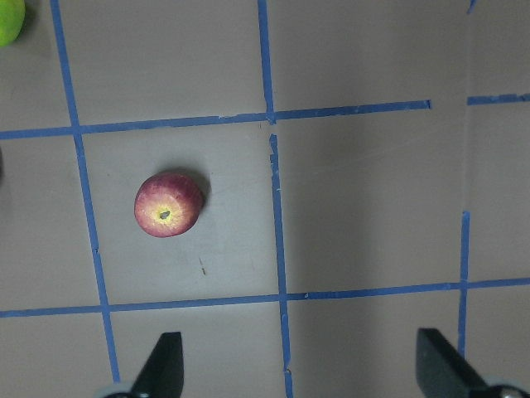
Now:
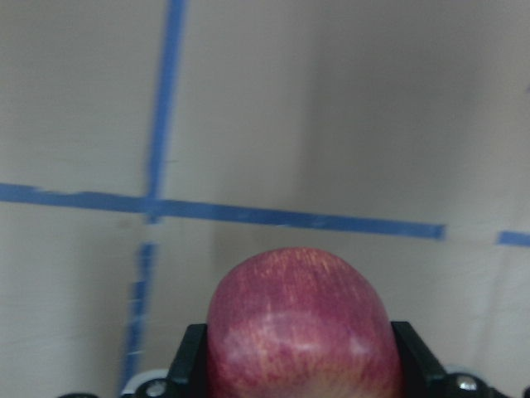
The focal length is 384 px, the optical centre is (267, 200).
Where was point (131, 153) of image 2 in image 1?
[258, 91]
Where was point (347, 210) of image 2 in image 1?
[372, 100]
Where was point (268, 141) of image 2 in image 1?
[323, 71]
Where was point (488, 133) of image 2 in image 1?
[449, 41]
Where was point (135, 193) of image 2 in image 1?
[262, 111]
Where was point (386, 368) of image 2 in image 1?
moved
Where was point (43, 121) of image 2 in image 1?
[217, 84]
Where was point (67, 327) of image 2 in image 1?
[242, 181]
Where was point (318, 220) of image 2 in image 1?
[356, 108]
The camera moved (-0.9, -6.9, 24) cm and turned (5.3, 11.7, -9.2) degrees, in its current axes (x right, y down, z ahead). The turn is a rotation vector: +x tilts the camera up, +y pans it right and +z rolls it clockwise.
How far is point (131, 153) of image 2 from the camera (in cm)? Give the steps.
Same point in image 1: (258, 91)
Lens distortion: small
Without the rotation = (258, 91) rotated by (-5.3, -11.7, 9.2) degrees = (194, 120)
Disparity in x = 194 - 131 = 63 px
Pixels from centre = 194 - 267 = -73 px
Depth = (focal length * move right - pixels from centre * move ahead) / disparity = (384 * (-0.9) - (-73) * 24) / 63 = (-345.6 - (-1752)) / 63 = 1406.4 / 63 = 22.3 cm
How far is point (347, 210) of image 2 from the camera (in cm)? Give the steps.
Same point in image 1: (372, 100)
Lens distortion: small
Without the rotation = (372, 100) rotated by (-5.3, -11.7, 9.2) degrees = (301, 151)
Disparity in y = 151 - 210 = -59 px
Pixels from centre = 151 - 200 = -49 px
Depth = (focal length * move down - pixels from centre * move ahead) / disparity = (384 * (-6.9) - (-49) * 24) / (-59) = (-2649.6 - (-1176)) / (-59) = -1473.6 / (-59) = 25.0 cm
